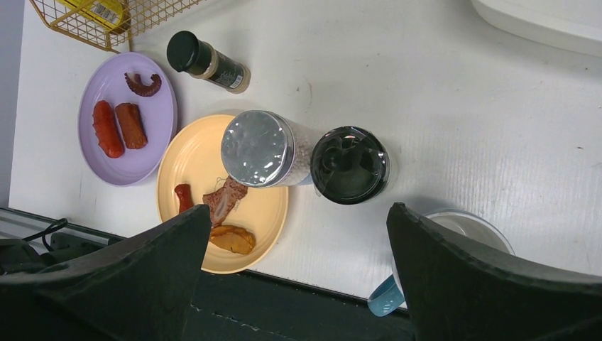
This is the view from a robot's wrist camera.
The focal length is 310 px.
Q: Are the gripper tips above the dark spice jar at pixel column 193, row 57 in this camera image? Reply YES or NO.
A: NO
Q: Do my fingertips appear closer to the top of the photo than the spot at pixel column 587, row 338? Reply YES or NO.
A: YES
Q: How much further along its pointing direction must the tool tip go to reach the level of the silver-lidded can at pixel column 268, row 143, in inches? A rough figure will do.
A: 3 inches
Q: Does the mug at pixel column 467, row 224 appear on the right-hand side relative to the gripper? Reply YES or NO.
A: YES
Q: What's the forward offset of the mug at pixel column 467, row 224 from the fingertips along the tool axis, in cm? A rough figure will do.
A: 3 centimeters
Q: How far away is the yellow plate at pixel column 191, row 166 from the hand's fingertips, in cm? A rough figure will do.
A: 32 centimeters
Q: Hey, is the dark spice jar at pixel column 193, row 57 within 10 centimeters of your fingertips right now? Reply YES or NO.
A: NO
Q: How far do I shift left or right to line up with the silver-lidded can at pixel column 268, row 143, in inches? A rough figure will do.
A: left 1 inch
